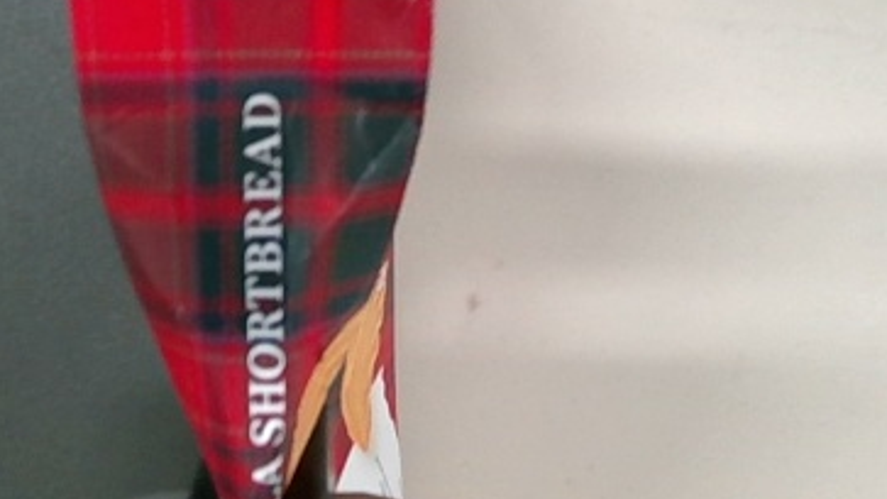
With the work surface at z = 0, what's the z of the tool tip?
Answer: about 8.7 centimetres
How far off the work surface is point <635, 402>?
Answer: about 0.0 centimetres
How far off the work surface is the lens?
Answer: about 24.3 centimetres
